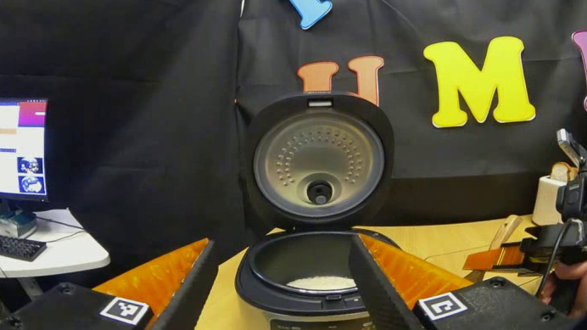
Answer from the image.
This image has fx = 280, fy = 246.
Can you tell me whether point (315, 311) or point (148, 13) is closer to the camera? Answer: point (315, 311)
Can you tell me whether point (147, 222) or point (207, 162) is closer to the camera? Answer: point (147, 222)
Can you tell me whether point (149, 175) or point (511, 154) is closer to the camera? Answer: point (511, 154)
